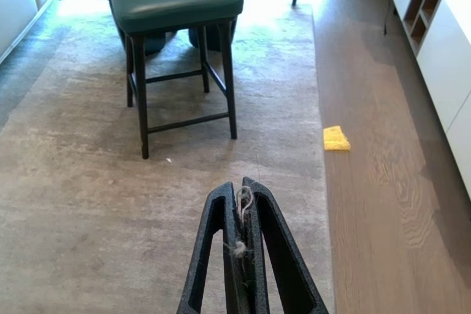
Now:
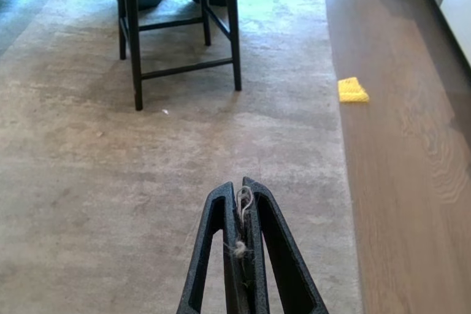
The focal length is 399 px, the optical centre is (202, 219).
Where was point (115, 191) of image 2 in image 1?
[126, 237]
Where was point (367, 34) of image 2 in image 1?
[351, 80]
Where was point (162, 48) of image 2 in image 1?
[165, 95]
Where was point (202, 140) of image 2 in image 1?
[201, 188]
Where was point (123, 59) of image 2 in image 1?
[130, 106]
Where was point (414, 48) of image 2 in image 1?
[393, 95]
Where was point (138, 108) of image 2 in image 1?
[144, 156]
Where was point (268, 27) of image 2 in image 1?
[262, 74]
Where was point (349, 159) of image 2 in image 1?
[331, 206]
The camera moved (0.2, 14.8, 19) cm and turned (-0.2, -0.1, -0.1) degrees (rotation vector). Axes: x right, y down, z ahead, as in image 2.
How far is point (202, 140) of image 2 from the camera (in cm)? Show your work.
In image 1: (201, 188)
Lens distortion: small
Corrected for the turn = (201, 188) rotated by (0.2, 0.1, 0.1) degrees = (202, 187)
Parallax in y = 187 - 140 = 47 px
Pixels from centre = 187 - 219 = -32 px
Depth = (focal length * move down - pixels from centre * move ahead) / parallax = (399 * 14.8 - (-32) * 19) / 47 = (5905.2 - (-608)) / 47 = 6513.2 / 47 = 138.6 cm
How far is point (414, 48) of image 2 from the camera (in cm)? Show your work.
In image 1: (393, 95)
Lens distortion: small
Corrected for the turn = (393, 95) rotated by (0.2, 0.1, 0.1) degrees = (394, 94)
Parallax in y = 94 - 48 = 46 px
Pixels from centre = 94 - 219 = -125 px
Depth = (focal length * move down - pixels from centre * move ahead) / parallax = (399 * 14.8 - (-125) * 19) / 46 = (5905.2 - (-2375)) / 46 = 8280.2 / 46 = 180.0 cm
